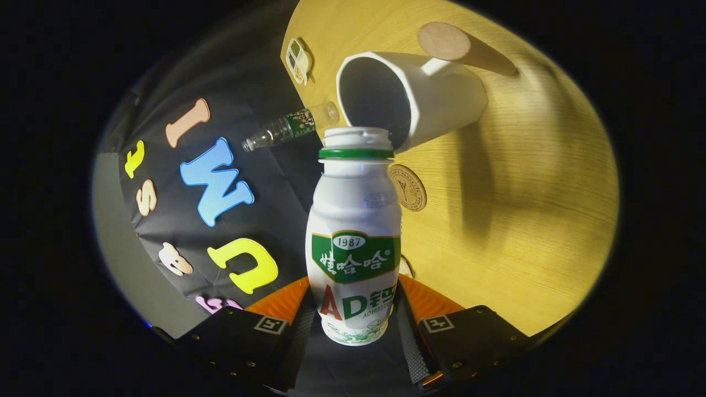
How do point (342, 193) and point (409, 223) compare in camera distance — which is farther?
point (409, 223)

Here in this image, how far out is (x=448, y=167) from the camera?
0.197 m

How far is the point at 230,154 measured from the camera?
21.70 inches

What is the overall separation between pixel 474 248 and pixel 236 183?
0.768 m

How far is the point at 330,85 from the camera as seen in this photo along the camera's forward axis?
304 millimetres

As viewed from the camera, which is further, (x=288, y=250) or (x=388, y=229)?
(x=288, y=250)

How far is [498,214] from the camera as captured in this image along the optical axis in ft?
0.514

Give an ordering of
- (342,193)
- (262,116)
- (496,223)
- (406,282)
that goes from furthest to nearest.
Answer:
(262,116) > (496,223) > (406,282) > (342,193)

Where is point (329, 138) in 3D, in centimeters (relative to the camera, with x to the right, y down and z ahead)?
(-1.4, -3.6, 8.3)

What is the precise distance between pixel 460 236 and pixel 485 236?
0.157 feet

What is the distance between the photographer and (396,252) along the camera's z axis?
0.094m

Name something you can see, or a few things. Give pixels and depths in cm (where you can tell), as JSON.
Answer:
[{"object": "round brown coaster", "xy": [408, 187], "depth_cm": 28.8}, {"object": "green label", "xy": [353, 242], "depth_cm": 8.0}, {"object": "yellow wooden desk", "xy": [513, 220]}, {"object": "white mug", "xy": [411, 99]}]

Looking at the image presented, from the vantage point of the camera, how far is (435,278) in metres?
0.371

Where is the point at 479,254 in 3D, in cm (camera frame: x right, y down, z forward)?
(18.3, 9.3, 20.9)

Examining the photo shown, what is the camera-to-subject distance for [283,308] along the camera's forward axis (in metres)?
0.080

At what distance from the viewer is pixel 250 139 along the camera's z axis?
319 mm

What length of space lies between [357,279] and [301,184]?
25.82 inches

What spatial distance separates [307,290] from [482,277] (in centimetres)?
28.0
